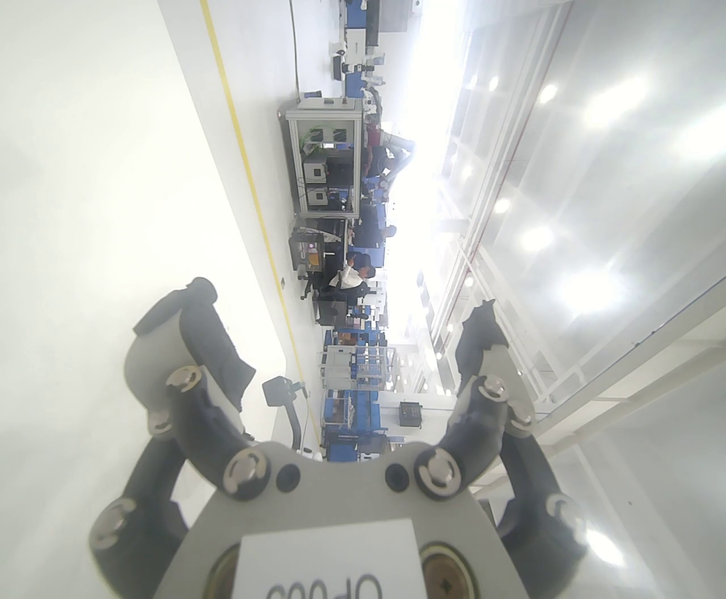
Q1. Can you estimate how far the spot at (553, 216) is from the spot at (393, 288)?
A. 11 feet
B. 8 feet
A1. A

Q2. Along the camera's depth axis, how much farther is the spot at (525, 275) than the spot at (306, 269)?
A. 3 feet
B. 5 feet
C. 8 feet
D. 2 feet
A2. B

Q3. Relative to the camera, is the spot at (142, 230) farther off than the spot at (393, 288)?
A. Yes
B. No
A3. B

